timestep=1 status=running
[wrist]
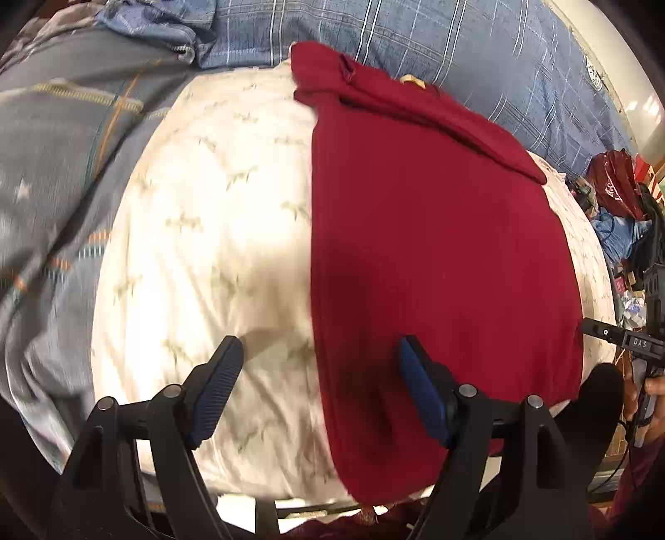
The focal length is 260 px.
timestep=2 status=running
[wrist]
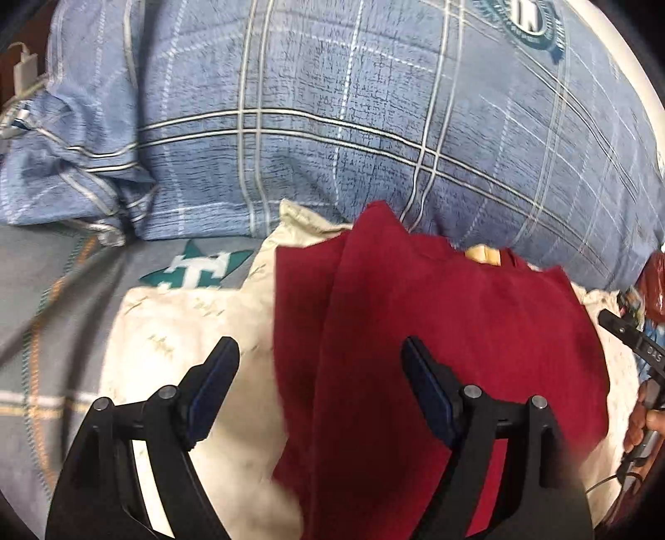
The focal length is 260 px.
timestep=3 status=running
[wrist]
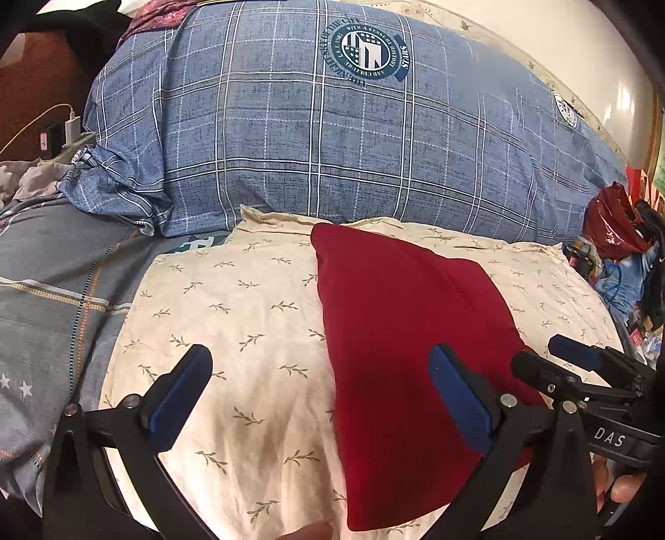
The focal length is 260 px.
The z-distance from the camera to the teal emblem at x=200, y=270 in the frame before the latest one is 202 millimetres.
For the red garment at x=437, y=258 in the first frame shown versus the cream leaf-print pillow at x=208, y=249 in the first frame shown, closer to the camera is the cream leaf-print pillow.
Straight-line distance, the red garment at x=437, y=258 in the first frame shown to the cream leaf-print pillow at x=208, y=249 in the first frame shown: 139 millimetres.
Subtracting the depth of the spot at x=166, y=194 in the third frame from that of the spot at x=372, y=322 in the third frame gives -183 millimetres.
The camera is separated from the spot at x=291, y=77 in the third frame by 319 millimetres.
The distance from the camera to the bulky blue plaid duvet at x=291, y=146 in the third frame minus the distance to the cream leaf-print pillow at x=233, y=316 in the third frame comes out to 115 millimetres.
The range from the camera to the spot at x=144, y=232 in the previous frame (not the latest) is 210 millimetres.
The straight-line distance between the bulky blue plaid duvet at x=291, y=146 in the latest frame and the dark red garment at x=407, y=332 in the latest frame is 318 millimetres.
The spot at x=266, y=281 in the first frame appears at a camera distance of 131 millimetres.
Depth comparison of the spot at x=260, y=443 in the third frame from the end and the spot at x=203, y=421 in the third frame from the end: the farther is the spot at x=260, y=443 in the third frame from the end.
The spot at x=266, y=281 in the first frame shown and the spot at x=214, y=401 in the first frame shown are 68 millimetres apart.
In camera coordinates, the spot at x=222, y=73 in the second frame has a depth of 142 millimetres.
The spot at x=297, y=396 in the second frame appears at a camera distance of 121 millimetres.
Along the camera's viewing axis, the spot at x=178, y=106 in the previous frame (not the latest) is 153 millimetres out.
